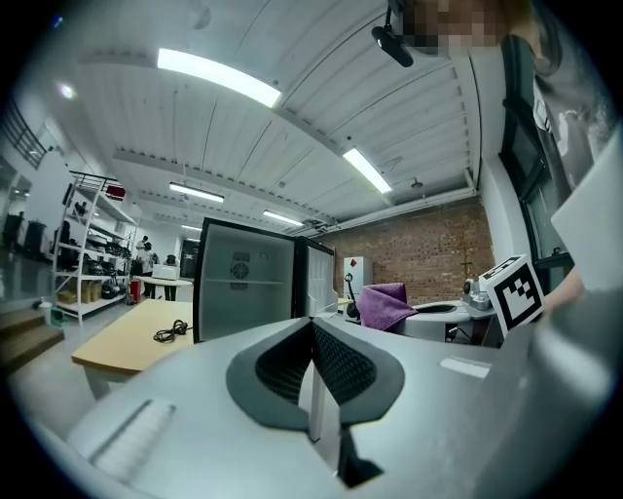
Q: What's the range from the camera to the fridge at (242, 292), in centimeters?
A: 69.3
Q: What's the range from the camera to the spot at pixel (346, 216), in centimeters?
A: 439.9
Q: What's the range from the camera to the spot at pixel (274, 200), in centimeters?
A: 331.9
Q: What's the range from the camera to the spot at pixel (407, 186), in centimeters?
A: 255.3
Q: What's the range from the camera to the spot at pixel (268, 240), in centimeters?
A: 63.5
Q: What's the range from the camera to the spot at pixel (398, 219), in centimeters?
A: 319.4
